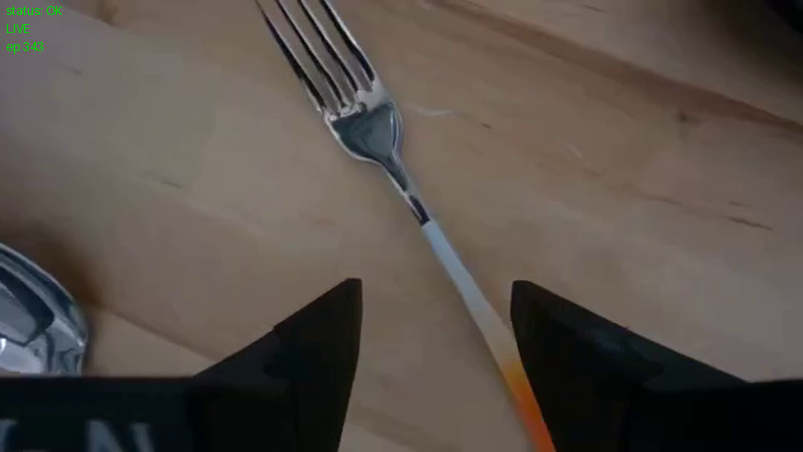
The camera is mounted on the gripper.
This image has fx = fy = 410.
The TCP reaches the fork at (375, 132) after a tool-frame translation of 1.9 cm to the left, 4.0 cm up and 3.5 cm forward.
